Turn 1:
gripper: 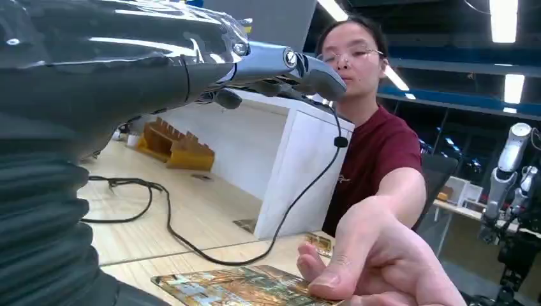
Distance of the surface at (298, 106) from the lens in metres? Somewhere near 0.444 m.
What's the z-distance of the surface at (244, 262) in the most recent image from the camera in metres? 0.373 m from the camera.
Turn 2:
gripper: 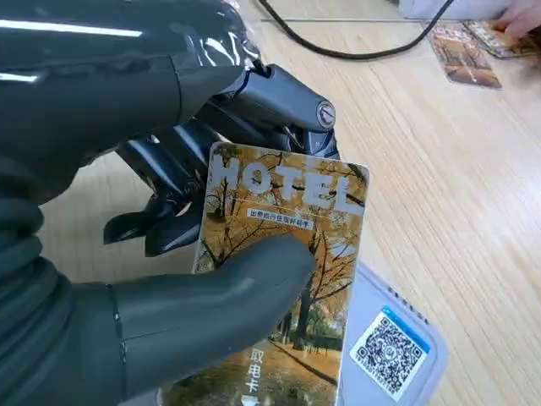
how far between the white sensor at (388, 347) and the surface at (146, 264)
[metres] Somewhere around 0.107 m.
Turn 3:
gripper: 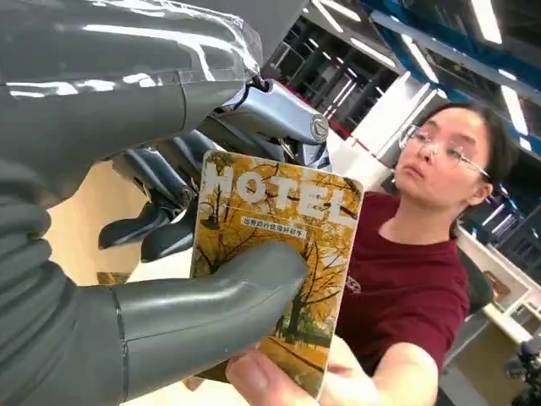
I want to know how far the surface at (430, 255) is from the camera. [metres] Around 0.662 m.
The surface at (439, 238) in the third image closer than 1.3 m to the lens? yes
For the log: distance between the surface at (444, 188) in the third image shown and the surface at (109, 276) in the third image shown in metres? That's roughly 0.554 m.
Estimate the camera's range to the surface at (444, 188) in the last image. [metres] Somewhere near 0.631 m.
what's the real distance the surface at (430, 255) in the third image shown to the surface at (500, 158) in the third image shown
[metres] I'd say 0.214 m.
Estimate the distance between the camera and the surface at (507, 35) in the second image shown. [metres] 0.344 m or so.
